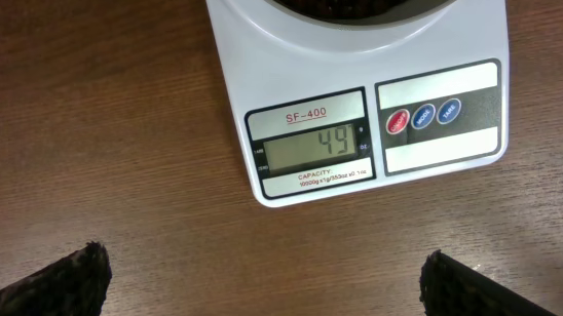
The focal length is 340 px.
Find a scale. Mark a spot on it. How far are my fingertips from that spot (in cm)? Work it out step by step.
Where the fingertips would meet: pixel (268, 268), depth ≈ 9.5 cm
Scale: pixel (368, 96), depth ≈ 18.5 cm
Forward = object depth − fingertip depth = 18.5 − 9.5 = 9.0 cm
Right of the fingertips ≈ 5.4 cm
Down from the fingertips ≈ -6.4 cm
Distance = √(forward² + right² + down²) = √(9.0² + 5.4² + (-6.4)²) = 12.3 cm
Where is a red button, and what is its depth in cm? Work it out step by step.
Location: (400, 118)
Edges: (387, 131), (408, 111)
Size in pixels = √((408 − 387)² + (131 − 111)²) = 29 px
Physical size ≈ 1.6 cm
Depth = focal length × physical size ÷ size in pixels = 340 × 1.6 ÷ 29 = 18.8 cm
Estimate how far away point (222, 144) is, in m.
0.21
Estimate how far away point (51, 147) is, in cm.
21.6
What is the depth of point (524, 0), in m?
0.19
